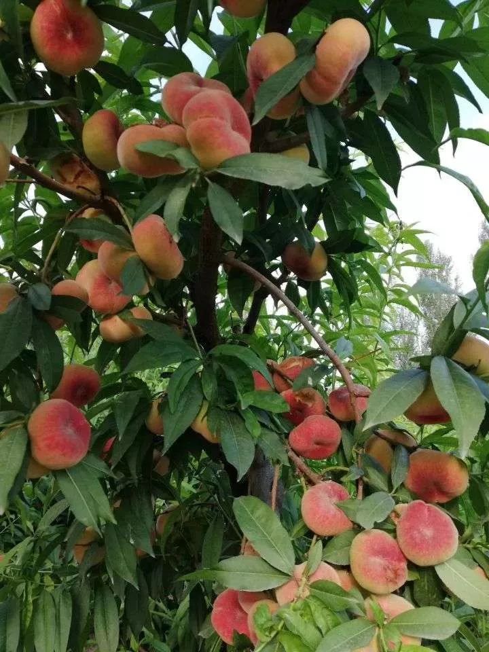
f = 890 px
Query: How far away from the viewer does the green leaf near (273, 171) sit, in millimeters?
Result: The camera is 693 millimeters from the green leaf near (273, 171).
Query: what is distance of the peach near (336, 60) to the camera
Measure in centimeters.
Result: About 76 centimeters from the camera.
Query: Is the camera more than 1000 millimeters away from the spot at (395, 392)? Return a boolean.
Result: False
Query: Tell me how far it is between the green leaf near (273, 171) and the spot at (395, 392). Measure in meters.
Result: About 0.23 meters, straight-line.
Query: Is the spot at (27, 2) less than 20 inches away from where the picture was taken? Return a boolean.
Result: False
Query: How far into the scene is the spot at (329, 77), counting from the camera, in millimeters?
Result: Looks like 771 millimeters.
